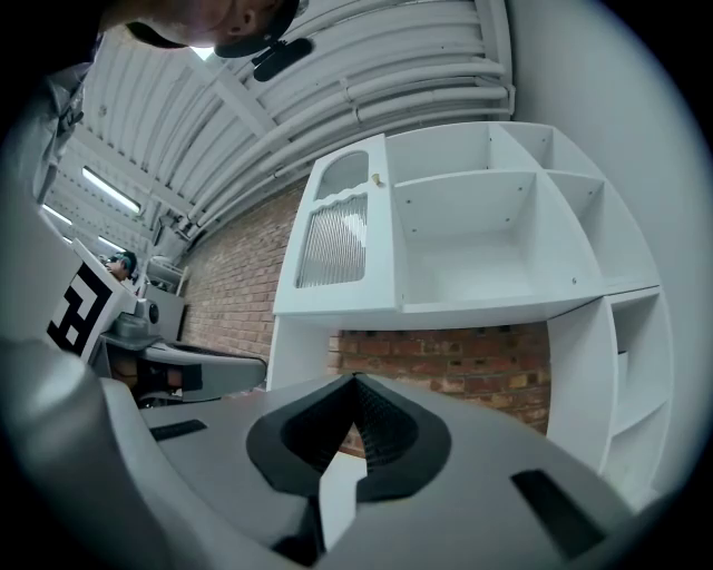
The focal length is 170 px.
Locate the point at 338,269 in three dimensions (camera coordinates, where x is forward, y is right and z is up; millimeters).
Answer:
(364, -42, 43)

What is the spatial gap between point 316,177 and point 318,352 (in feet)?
2.00

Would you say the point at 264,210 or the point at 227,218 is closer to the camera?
the point at 264,210

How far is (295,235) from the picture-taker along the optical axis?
1.479ft

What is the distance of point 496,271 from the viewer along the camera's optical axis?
0.44 meters

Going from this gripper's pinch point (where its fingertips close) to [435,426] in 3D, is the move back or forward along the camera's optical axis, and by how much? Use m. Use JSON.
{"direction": "back", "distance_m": 0.057}

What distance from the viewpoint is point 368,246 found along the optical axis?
334mm

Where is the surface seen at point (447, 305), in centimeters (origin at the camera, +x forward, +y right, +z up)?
(26.1, 15.0, -2.7)

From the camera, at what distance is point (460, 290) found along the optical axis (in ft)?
1.54

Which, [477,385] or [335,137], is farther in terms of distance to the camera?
[335,137]

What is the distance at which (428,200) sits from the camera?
41.3 cm

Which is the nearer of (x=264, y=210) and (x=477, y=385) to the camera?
(x=477, y=385)

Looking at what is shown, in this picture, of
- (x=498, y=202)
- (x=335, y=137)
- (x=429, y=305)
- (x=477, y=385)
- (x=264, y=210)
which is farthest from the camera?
(x=264, y=210)

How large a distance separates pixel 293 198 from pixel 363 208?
1.09m

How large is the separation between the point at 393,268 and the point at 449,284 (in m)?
0.29

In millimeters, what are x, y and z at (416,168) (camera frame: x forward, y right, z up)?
(596, 246, 507)

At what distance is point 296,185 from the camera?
1.28 meters

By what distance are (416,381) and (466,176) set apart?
0.60m

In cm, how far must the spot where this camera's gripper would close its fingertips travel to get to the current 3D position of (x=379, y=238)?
28.0

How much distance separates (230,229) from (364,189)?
1.96 m

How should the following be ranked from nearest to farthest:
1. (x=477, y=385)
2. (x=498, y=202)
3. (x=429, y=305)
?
(x=429, y=305) → (x=498, y=202) → (x=477, y=385)

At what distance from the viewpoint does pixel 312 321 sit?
435 millimetres

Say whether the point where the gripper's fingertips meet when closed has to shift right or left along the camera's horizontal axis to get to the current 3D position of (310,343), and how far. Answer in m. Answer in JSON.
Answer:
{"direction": "left", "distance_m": 0.135}

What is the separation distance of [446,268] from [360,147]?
0.53 m

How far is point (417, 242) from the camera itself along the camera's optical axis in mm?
576

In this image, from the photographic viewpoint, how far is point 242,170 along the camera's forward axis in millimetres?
1234

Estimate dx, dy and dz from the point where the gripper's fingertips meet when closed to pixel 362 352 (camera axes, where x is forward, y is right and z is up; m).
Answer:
(0.488, 0.027, -0.177)
